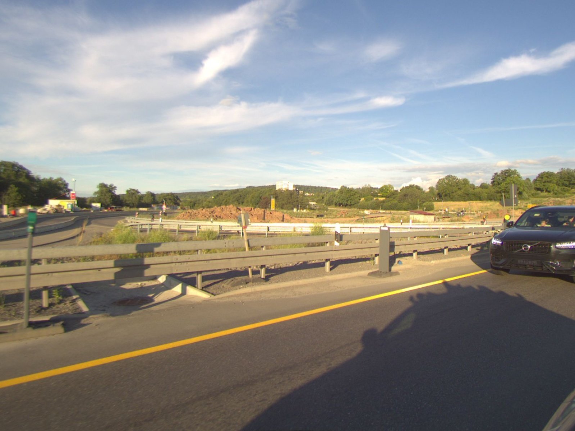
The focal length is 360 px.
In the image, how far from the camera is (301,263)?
402 inches

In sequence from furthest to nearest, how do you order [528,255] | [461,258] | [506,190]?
[506,190] → [461,258] → [528,255]

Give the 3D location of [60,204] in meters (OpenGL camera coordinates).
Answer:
(-50.05, 2.34, -80.95)

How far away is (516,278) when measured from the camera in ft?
26.8

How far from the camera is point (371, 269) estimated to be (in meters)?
8.88

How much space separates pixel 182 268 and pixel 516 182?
24592mm

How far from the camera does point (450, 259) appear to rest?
36.7ft

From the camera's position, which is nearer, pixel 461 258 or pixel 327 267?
pixel 327 267

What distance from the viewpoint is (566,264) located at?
7347mm

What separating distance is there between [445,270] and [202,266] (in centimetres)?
636

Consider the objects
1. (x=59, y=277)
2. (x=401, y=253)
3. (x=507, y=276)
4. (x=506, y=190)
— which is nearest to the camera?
(x=59, y=277)

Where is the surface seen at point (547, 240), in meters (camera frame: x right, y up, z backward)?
(5.66, -0.53, -7.57)

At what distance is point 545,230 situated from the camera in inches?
307

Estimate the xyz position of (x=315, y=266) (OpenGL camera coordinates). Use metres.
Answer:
(0.78, -1.34, -9.75)

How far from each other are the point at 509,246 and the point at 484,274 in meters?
0.97

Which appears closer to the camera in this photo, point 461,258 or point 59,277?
point 59,277

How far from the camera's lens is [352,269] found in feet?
30.1

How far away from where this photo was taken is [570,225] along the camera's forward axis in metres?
8.13

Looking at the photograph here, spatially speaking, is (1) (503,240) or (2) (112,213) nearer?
(1) (503,240)

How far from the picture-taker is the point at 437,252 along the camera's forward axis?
13.2 metres

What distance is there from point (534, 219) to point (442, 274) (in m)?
3.54

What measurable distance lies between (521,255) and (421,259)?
128 inches

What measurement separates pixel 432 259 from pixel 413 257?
584 millimetres
